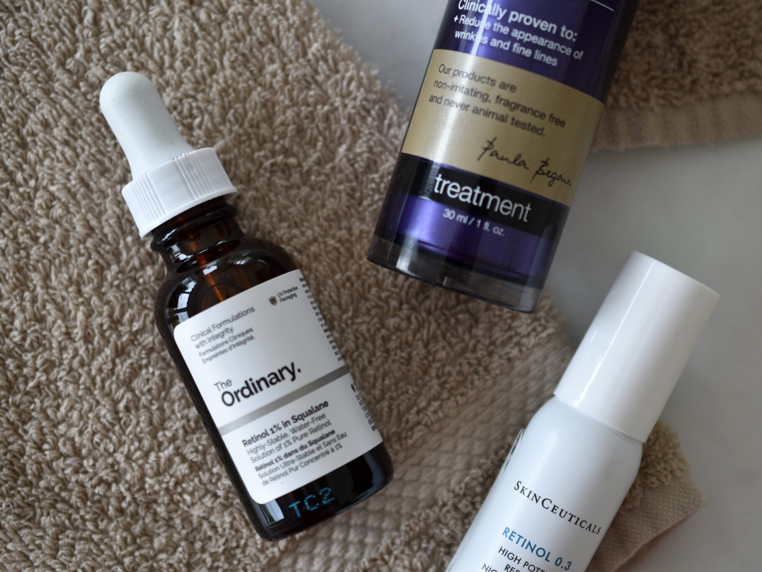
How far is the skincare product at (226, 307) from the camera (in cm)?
30.5
